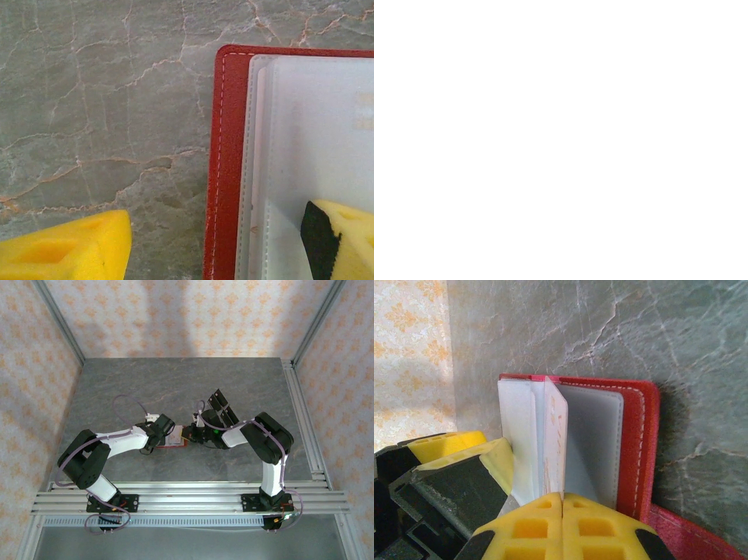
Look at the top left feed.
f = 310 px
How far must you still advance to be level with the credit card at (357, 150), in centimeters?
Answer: 0.7 centimeters
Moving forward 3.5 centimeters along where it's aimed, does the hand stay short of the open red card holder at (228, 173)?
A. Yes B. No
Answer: B
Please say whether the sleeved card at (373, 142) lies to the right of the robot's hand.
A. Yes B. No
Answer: A
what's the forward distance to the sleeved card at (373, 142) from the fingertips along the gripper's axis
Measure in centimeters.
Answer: 0.7 centimeters
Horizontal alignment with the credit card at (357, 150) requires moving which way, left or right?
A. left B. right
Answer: B
